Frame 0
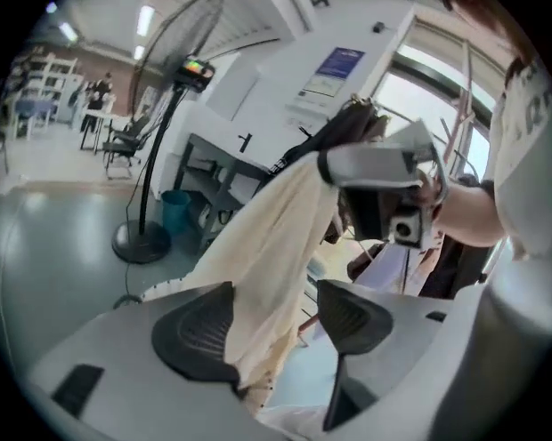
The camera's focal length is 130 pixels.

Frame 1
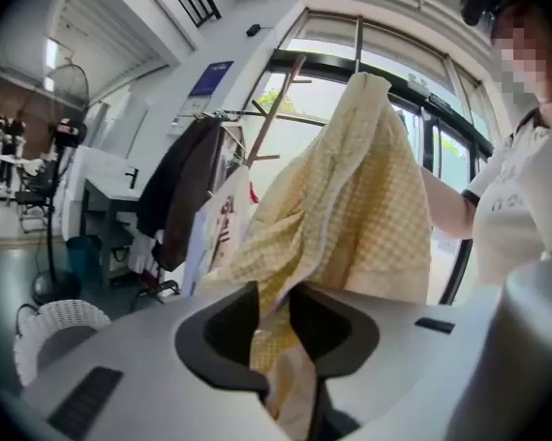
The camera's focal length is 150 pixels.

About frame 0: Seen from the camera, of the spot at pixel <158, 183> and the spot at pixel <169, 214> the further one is the spot at pixel <158, 183>.
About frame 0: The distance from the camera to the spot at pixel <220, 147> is 731 mm.
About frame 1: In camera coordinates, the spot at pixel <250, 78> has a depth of 1011 mm.
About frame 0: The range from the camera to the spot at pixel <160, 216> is 976 mm.
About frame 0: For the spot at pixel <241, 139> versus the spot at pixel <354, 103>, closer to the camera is the spot at pixel <354, 103>.
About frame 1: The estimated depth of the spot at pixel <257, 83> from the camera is 1107 mm.
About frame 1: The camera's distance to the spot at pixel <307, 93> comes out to 1173 mm.
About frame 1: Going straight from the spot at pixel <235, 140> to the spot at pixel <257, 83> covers 906 mm.
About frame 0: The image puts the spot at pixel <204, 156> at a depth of 1244 mm.
